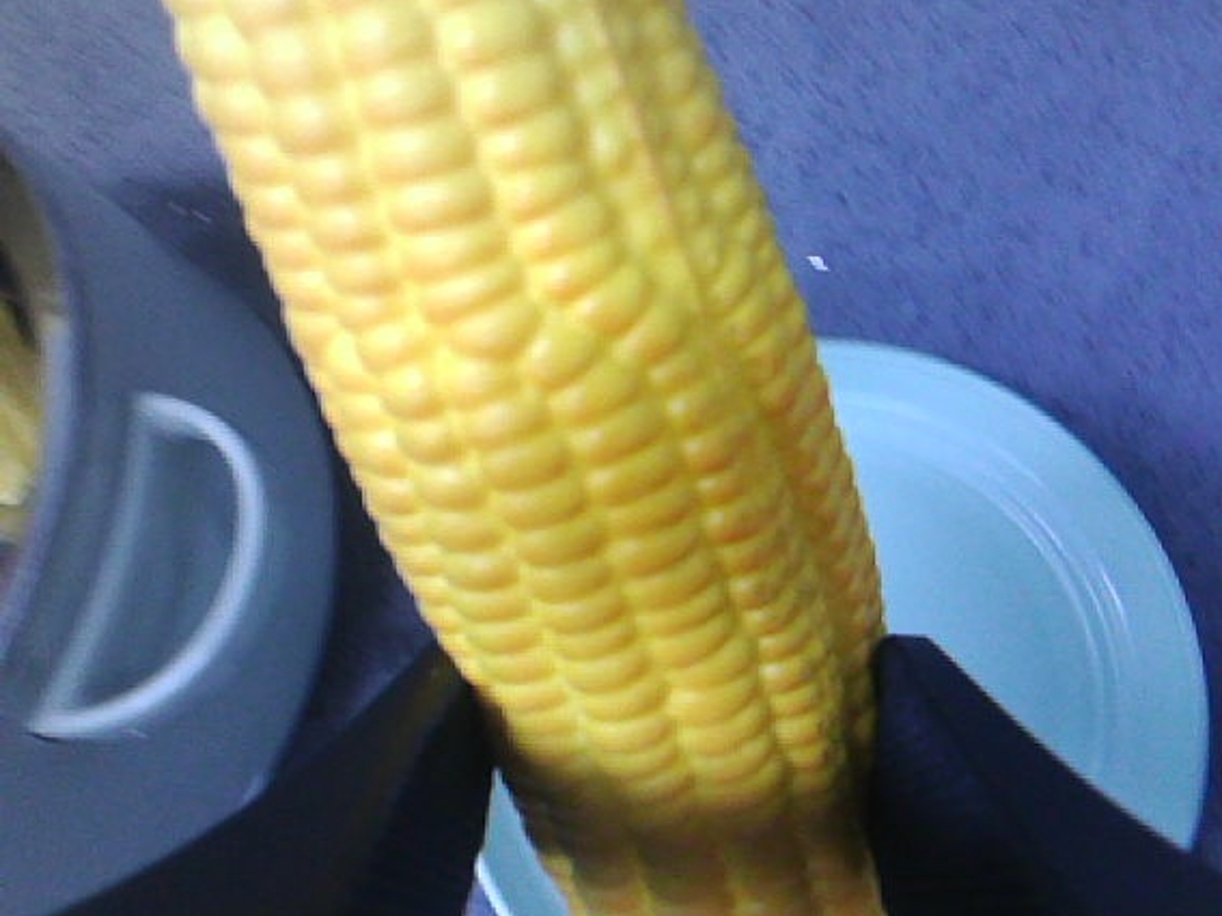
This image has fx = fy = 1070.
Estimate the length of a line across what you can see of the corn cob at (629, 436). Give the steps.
Physical span ≈ 4.4 cm
Edges: (385, 535), (816, 361)
Span in the image = √((816 - 385)² + (535 - 361)²) = 465 px
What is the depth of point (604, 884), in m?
0.114
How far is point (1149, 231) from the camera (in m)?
0.349
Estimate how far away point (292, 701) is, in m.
0.300
